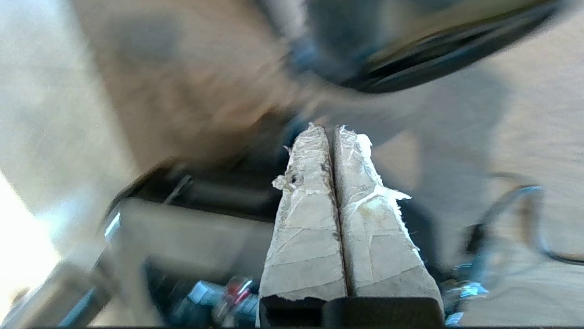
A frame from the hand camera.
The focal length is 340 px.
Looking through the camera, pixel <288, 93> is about 0.512 metres away.
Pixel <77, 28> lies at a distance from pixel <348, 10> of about 0.527 metres.
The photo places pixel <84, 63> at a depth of 0.617 metres.
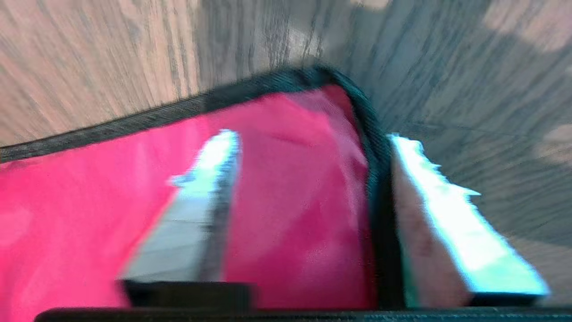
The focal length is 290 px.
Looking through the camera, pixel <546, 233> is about 0.215 metres away.
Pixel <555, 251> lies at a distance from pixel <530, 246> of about 0.024 metres.
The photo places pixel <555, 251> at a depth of 0.234 metres.
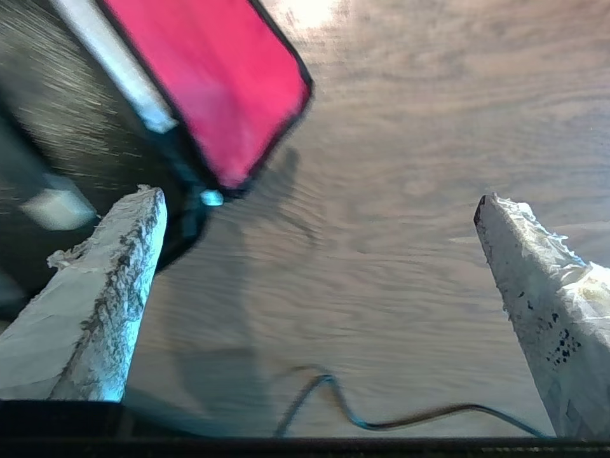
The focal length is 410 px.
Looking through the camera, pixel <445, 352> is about 0.582 metres away.
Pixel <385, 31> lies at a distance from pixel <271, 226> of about 0.228 metres.
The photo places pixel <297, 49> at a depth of 0.389 metres.
